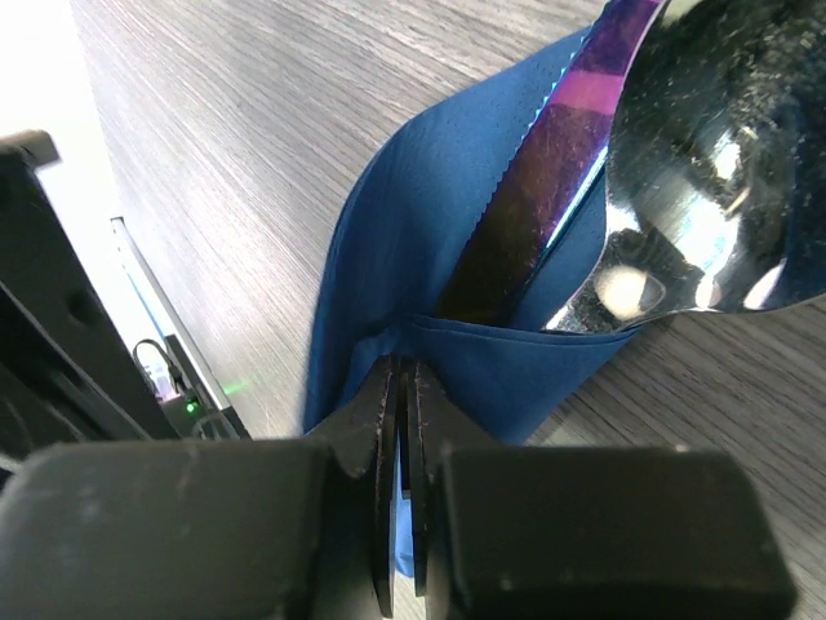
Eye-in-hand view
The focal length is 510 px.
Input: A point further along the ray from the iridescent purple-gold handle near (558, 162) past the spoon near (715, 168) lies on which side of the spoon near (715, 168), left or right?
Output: Right
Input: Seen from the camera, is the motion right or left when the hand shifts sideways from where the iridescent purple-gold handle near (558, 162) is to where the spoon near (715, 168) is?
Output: Right
